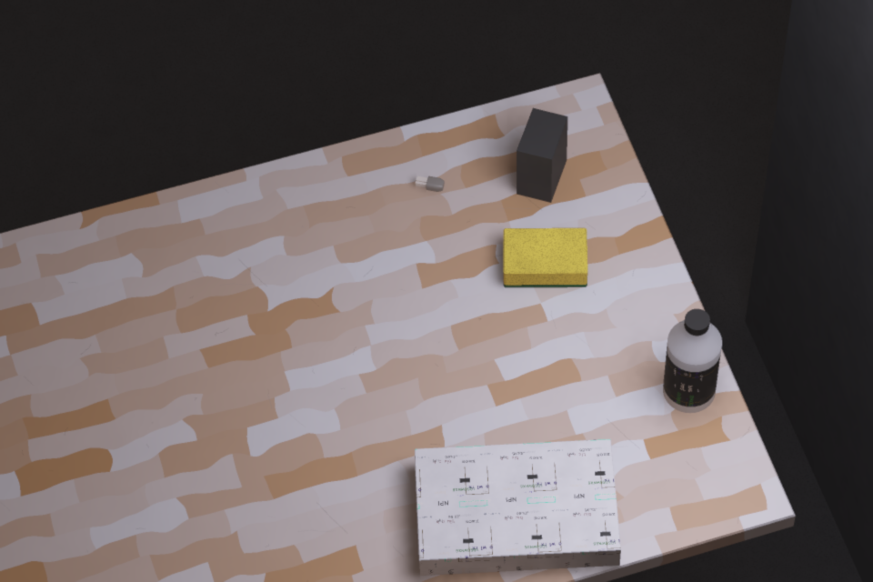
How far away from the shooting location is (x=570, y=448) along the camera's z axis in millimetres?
2945

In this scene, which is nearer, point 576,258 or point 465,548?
point 465,548

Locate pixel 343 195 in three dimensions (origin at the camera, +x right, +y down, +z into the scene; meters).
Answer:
(-0.122, -0.126, 3.207)

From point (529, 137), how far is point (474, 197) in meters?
0.125

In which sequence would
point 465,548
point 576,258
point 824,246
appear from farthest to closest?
point 824,246 → point 576,258 → point 465,548

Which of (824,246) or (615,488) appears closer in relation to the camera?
(615,488)

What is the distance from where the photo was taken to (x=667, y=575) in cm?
376.9

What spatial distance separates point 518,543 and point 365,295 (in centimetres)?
42.4

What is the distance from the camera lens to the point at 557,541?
287.8 cm

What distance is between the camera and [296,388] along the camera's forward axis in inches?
120.07

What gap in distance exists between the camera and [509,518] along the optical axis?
9.501 ft

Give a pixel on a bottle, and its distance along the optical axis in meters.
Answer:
(692, 363), 2.917 meters

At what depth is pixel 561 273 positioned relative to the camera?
3.090 m

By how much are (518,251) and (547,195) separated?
110mm

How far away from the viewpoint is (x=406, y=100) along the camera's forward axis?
427.9 centimetres

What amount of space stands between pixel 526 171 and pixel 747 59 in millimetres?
1262

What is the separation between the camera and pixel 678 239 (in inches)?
161.59

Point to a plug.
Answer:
(430, 183)

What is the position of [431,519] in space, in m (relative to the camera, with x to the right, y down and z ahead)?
(-0.006, 0.271, 2.898)
